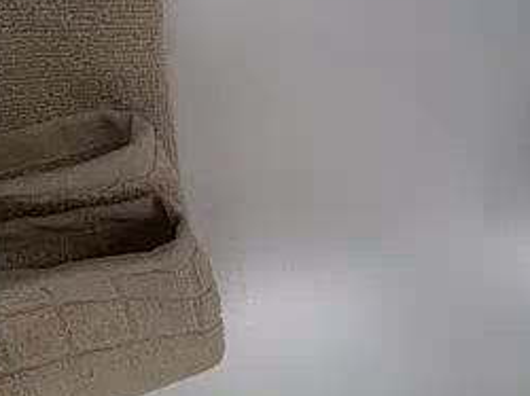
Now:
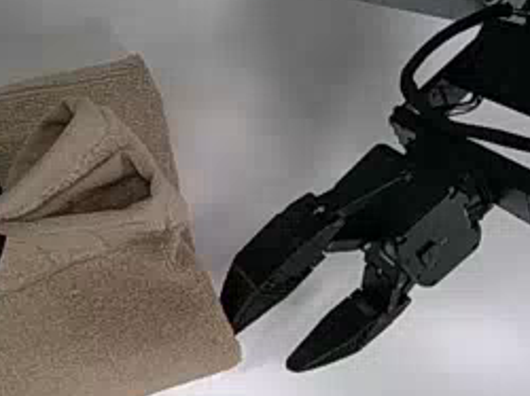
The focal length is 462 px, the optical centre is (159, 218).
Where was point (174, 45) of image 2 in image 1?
out of view
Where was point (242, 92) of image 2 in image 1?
out of view
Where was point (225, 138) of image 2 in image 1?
out of view
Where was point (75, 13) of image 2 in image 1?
out of view
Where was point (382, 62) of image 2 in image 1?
out of view
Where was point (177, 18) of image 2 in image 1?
out of view
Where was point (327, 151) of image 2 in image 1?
out of view
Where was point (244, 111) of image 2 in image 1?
out of view
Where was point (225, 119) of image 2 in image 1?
out of view
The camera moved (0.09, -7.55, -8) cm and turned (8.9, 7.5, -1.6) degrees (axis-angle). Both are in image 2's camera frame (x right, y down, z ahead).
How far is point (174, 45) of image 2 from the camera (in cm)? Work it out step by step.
In image 1: out of view, so can't triangulate
Depth: about 28.3 cm
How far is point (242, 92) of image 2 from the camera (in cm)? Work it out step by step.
In image 1: out of view, so can't triangulate
Depth: about 30.9 cm
